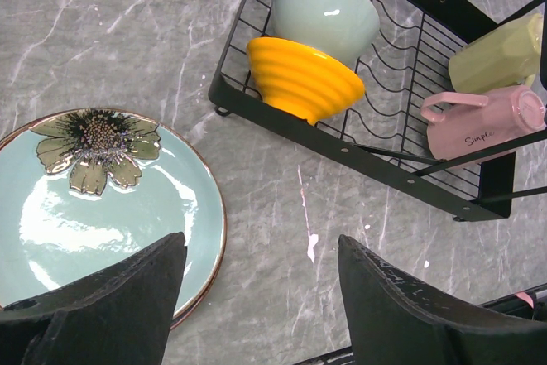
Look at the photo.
Question: Which way does the pink mug travel if it's shoved inward, toward the photo's middle, right or left?
(a) left
(b) right
Answer: a

Question: If an object at the centre and the pink mug were listed from right to left, would the pink mug be listed after or before the centre object?
(a) before
(b) after
Answer: a

